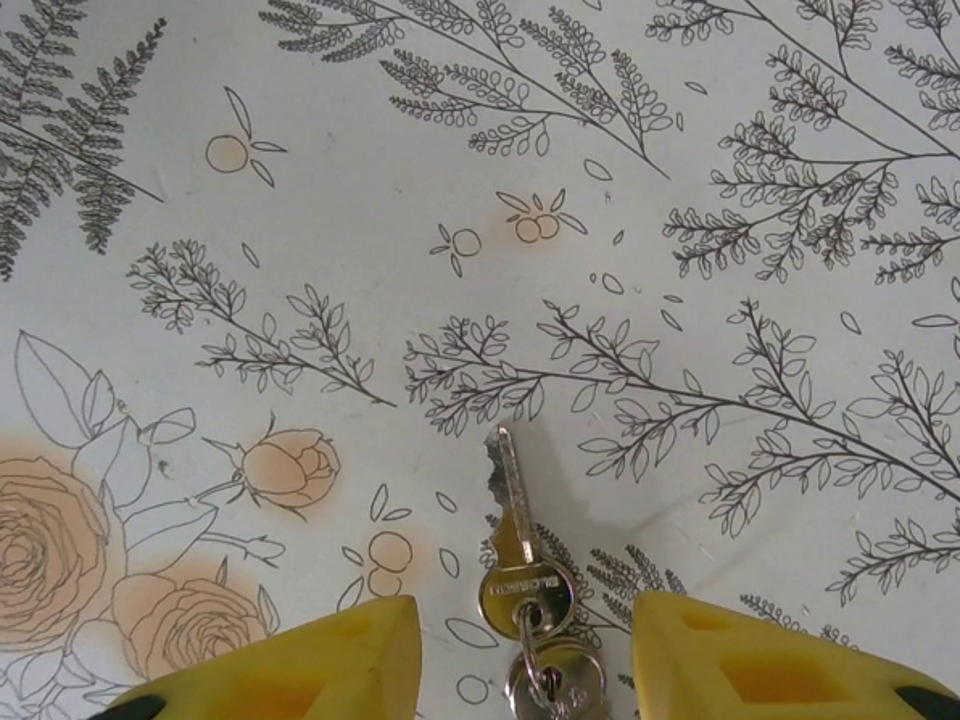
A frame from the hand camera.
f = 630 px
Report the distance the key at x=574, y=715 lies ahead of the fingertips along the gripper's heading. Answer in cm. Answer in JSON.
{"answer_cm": 1.6}
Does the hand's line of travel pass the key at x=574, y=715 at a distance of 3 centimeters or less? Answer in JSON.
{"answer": false}
